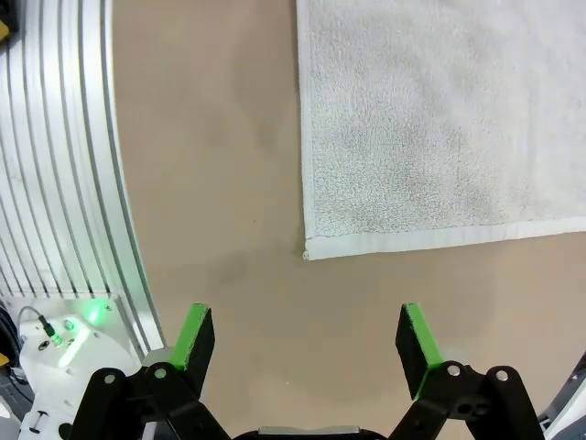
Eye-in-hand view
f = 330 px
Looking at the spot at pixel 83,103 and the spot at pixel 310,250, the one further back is the spot at pixel 83,103.
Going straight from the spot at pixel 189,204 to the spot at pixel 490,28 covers 10 in.
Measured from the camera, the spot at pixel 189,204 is 8 in away.
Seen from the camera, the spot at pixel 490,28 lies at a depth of 7 in.
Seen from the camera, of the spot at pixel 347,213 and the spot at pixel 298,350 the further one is the spot at pixel 298,350.
